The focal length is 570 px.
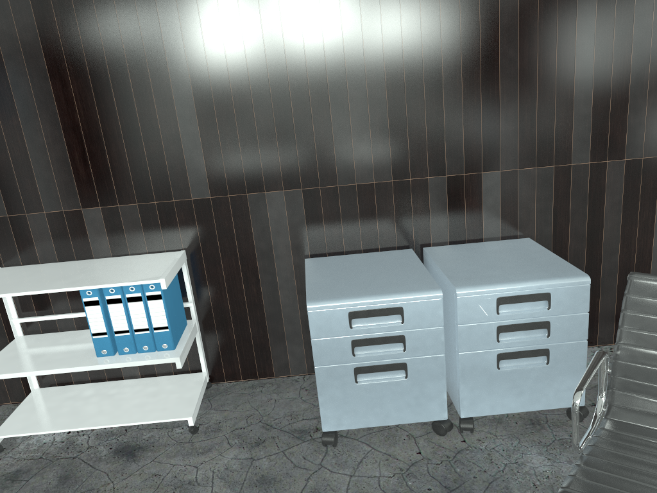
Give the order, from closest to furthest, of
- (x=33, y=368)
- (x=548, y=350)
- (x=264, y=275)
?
(x=548, y=350) → (x=33, y=368) → (x=264, y=275)

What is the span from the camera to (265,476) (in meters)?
2.02

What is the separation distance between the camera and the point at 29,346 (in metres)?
2.40

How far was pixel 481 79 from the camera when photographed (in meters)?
2.31

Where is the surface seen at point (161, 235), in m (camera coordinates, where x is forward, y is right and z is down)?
(2.42, -0.71, -0.05)

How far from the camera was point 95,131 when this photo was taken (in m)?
2.29

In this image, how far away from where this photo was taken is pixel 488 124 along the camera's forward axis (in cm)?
236

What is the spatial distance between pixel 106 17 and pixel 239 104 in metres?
0.59

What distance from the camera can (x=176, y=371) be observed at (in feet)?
8.68

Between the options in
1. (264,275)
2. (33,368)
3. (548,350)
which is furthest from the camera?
(264,275)

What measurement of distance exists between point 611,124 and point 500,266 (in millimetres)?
833

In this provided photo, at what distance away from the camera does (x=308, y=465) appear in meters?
2.06

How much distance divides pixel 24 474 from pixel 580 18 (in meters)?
2.78

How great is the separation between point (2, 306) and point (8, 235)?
0.34m

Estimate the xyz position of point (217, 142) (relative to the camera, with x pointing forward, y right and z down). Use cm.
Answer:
(232, -45, -42)

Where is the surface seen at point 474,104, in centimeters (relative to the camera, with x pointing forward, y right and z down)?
(233, 60, -58)

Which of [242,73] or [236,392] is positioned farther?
[236,392]

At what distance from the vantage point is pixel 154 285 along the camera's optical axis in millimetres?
2142

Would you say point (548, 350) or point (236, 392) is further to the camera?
point (236, 392)

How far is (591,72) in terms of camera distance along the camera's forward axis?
2319 millimetres

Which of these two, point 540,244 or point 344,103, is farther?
point 540,244

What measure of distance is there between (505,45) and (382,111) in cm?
55

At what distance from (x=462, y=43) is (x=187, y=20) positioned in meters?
1.08
